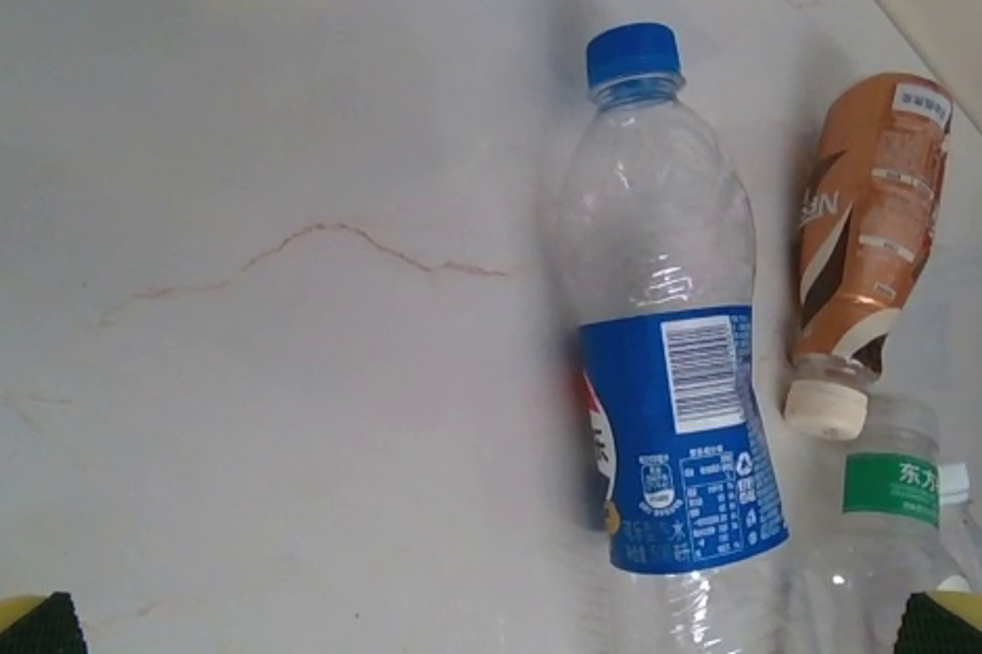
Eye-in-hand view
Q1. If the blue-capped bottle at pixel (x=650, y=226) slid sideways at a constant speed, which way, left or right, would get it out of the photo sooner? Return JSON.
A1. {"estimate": "right"}

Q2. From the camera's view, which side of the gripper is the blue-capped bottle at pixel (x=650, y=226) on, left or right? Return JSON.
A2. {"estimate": "right"}

